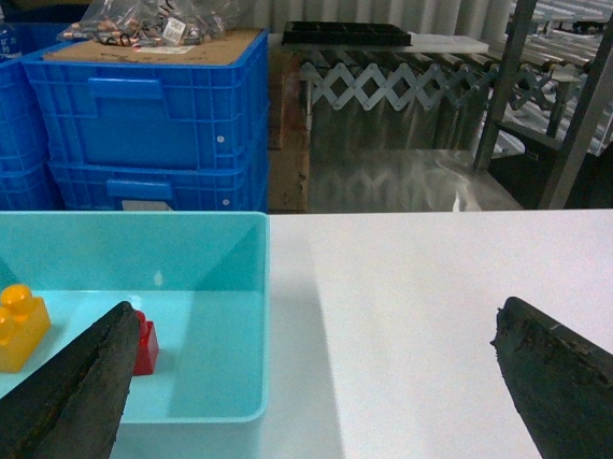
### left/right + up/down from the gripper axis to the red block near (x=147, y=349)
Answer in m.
left by 0.122 meters, then down by 0.222 meters

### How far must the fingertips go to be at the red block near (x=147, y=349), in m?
~0.316 meters

